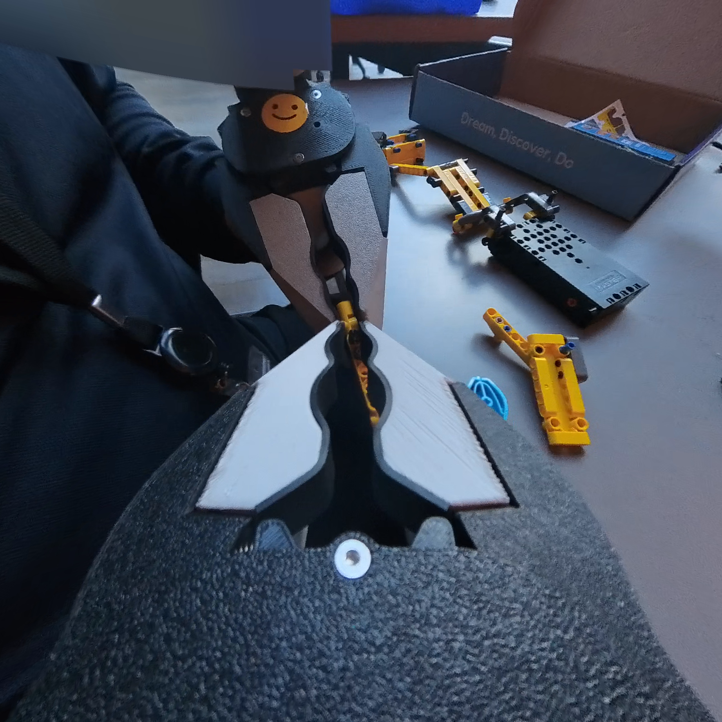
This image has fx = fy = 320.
The 3D distance between the open cardboard box near (529, 143) and the spot at pixel (523, 289) comes to 20.7 cm.
The open cardboard box near (529, 143) lies at roughly 35.8 cm from the camera.
The depth of the black perforated block near (565, 261) is 25.8 cm.
The Euclidean distance from the black perforated block near (565, 261) to the spot at pixel (89, 266) measures 32.3 cm.
The depth at the spot at pixel (523, 289) is 27.7 cm.
